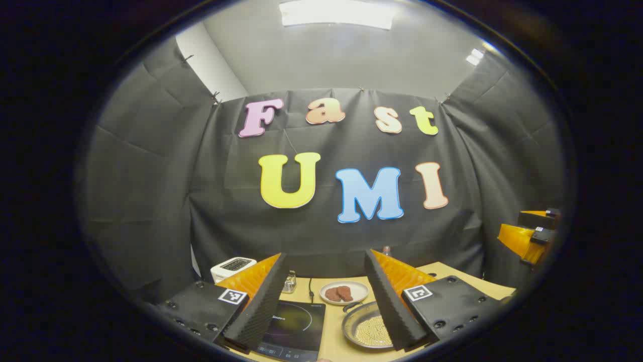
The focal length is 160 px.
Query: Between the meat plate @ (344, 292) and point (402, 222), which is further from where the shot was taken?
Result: Point (402, 222).
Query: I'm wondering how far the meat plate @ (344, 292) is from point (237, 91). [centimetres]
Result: 302.6 cm.
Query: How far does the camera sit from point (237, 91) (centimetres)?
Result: 195.2 cm.
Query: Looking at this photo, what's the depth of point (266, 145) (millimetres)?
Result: 908 mm.
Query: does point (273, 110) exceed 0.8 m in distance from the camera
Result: Yes.
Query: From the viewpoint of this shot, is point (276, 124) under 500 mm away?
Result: No.
